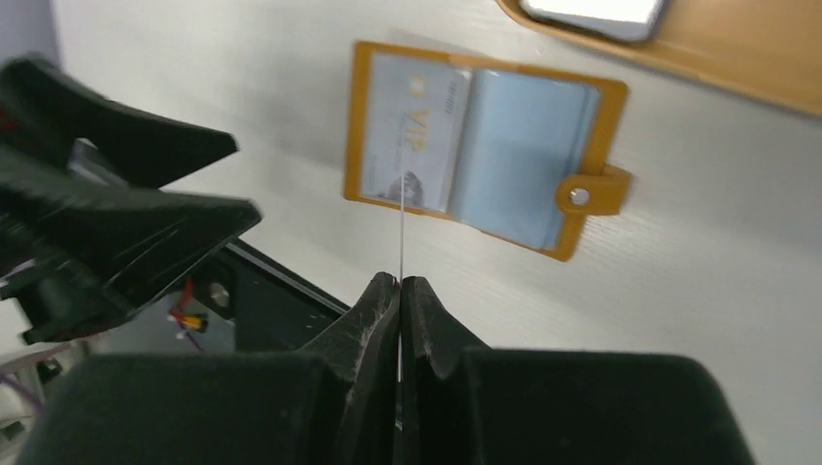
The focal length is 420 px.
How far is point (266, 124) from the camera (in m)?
0.359
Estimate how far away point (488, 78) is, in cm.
23.5
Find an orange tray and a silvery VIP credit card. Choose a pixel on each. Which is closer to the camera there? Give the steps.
Orange tray: at (738, 44), depth ≈ 18.0 cm
Silvery VIP credit card: at (418, 89), depth ≈ 24.9 cm
Comparison: 18.0 < 24.9
Answer: orange tray
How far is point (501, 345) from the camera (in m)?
0.296
